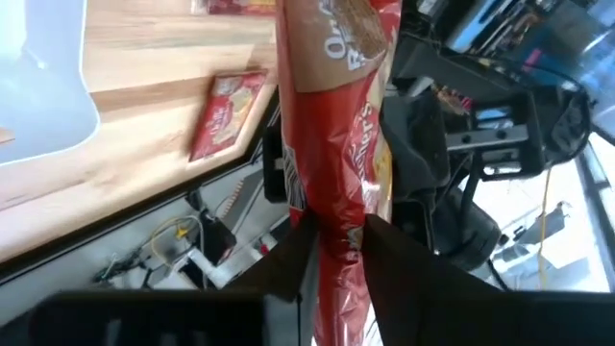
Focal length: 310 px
Operator: Does shifting the gripper leftward increase its distance from the outermost red packet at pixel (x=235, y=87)?
a) No b) Yes
Robot: a
Operator: Compared with the red bag at pixel (x=336, y=33), is the outermost red packet farther from the camera or closer to it?
a) farther b) closer
Robot: a
Operator: What horizontal direction, left or right, takes the red bag at pixel (x=336, y=33) to the outermost red packet in this picture?
a) left b) right
Robot: a
